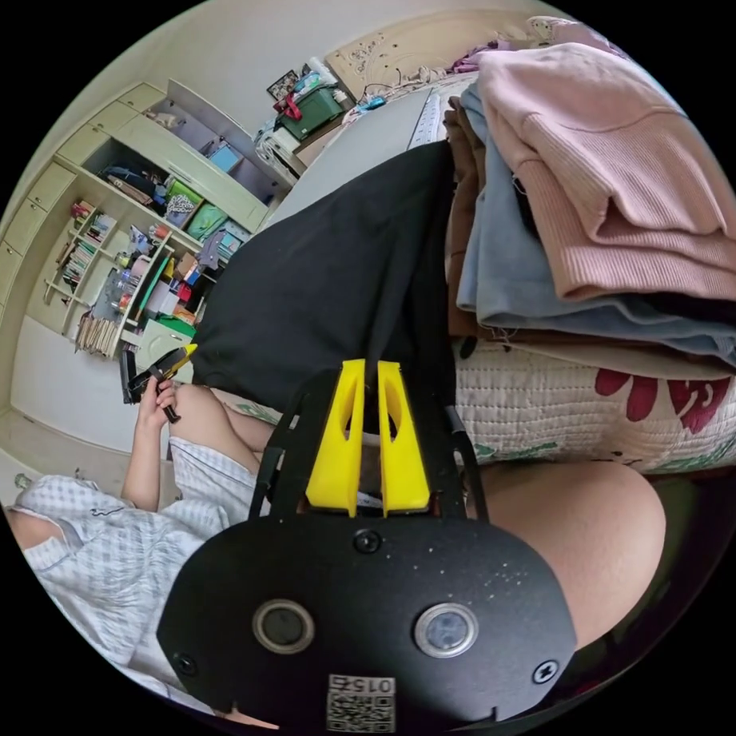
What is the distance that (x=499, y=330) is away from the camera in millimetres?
220

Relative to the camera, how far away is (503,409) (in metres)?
0.257

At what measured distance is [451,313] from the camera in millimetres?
263

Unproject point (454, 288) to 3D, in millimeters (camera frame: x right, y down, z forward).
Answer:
(110, -101, 263)

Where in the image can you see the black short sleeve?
(339, 266)

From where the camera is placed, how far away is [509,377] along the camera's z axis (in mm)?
249

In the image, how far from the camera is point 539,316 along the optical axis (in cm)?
16.7

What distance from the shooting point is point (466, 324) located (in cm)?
24.9

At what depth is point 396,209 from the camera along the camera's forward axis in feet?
1.101

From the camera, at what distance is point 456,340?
27.7 cm

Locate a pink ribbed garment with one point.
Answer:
(626, 187)
